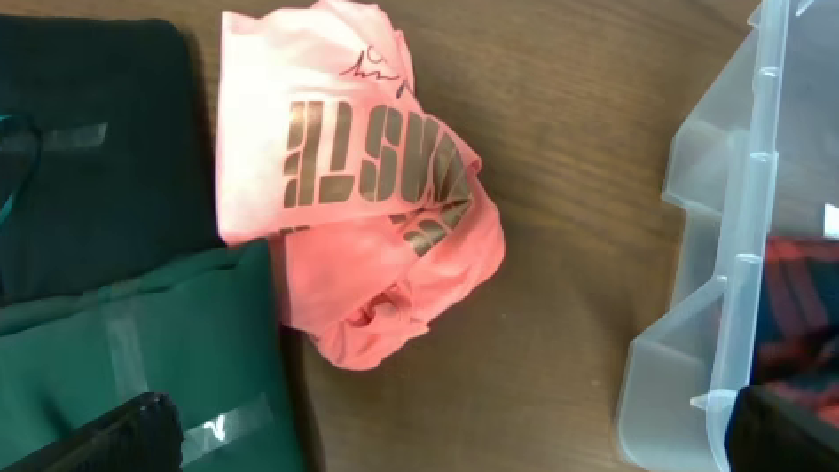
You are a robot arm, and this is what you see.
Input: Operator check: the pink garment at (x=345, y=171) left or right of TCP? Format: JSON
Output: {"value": "left"}
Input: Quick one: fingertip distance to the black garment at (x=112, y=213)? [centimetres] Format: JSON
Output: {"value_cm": 25.5}
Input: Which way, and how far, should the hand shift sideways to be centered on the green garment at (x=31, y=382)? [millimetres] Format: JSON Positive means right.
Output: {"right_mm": -169}
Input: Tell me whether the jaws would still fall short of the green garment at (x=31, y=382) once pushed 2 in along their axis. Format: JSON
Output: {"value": true}
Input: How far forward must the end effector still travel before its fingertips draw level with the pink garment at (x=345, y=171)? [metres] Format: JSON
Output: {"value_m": 0.218}
